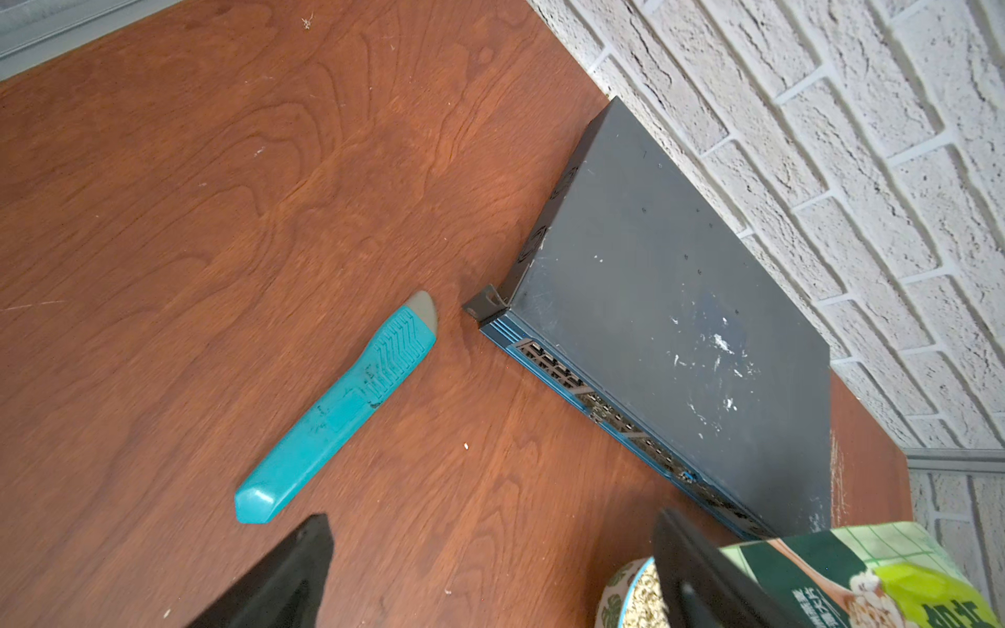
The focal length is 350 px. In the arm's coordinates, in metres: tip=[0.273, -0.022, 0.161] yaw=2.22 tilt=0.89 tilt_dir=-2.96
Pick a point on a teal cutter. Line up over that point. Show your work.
Teal cutter: at (403, 341)
Spot straight below the gripper: (377, 475)
Gap right in the image ≈ 0.006 m
Gap up in the image ≈ 0.078 m
Image right, in the arm's axes = (cos(yaw), sin(yaw)) = (cos(2.22), sin(2.22)) = (-0.605, 0.797)
Image up, in the arm's axes = (-sin(yaw), cos(yaw)) = (-0.797, -0.605)
Move = gap right · image right + gap up · image up = 0.006 · (-0.605, 0.797) + 0.078 · (-0.797, -0.605) = (-0.066, -0.042) m
New position = tip + move = (0.273, -0.022) + (-0.066, -0.042) = (0.207, -0.064) m
Distance to move = √((-0.066)² + (-0.042)²) = 0.078 m
Already lined up (within 0.02 m)? 0.078 ≥ 0.02, so no
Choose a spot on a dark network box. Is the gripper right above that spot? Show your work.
Dark network box: at (636, 306)
Spot straight below the gripper: (377, 475)
Gap right in the image ≈ 0.201 m
Gap up in the image ≈ 0.125 m
Image right, in the arm's axes = (cos(yaw), sin(yaw)) = (cos(2.22), sin(2.22)) = (-0.605, 0.797)
Image up, in the arm's axes = (-sin(yaw), cos(yaw)) = (-0.797, -0.605)
Move = gap right · image right + gap up · image up = 0.201 · (-0.605, 0.797) + 0.125 · (-0.797, -0.605) = (-0.221, 0.085) m
New position = tip + move = (0.273, -0.022) + (-0.221, 0.085) = (0.052, 0.063) m
Distance to move = √((-0.221)² + 0.085²) = 0.237 m
Lined up (within 0.02 m)? 0.237 ≥ 0.02, so no
